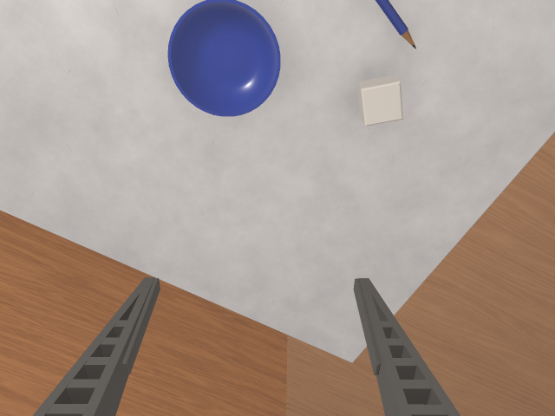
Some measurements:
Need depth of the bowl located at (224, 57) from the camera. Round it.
17in
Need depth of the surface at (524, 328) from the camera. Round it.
55in
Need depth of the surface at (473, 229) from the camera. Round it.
49in
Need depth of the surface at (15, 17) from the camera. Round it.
16in
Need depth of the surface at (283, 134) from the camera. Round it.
18in
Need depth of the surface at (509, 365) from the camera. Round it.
59in
